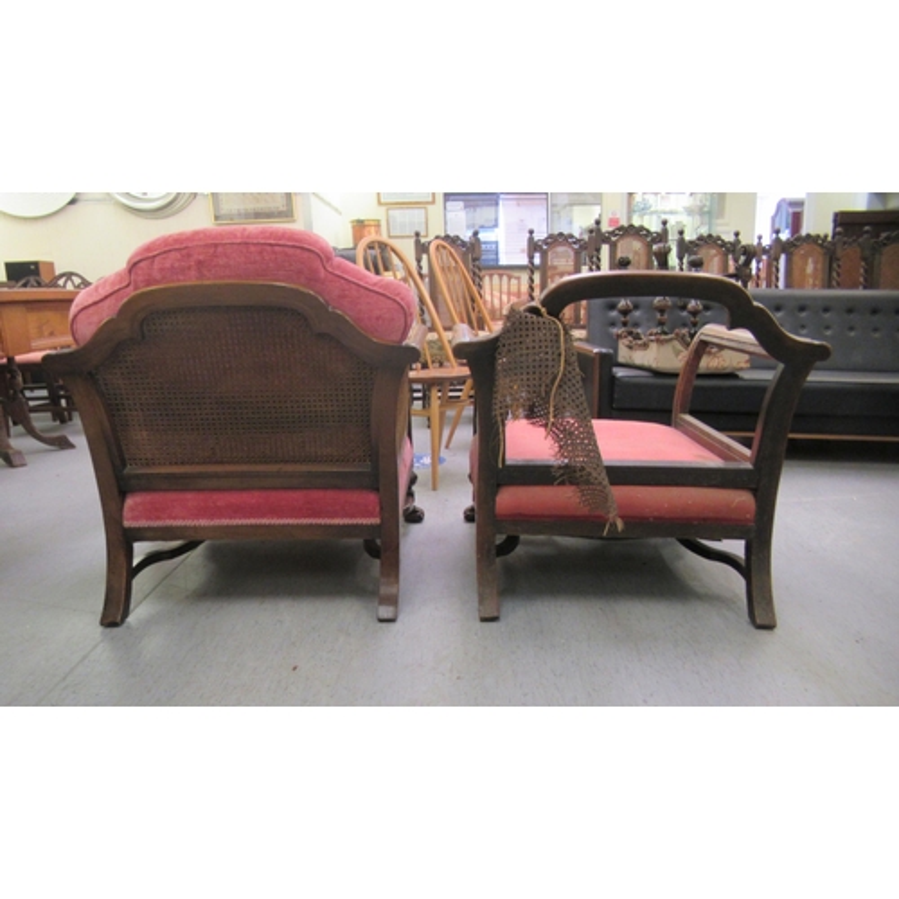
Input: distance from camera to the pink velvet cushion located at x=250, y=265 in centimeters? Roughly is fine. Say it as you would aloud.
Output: One hundred forty-three centimetres.
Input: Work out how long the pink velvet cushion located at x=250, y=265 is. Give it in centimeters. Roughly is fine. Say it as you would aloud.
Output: Sixty-one centimetres.
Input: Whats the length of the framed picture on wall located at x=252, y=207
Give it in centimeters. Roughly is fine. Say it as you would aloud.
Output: Forty-eight centimetres.
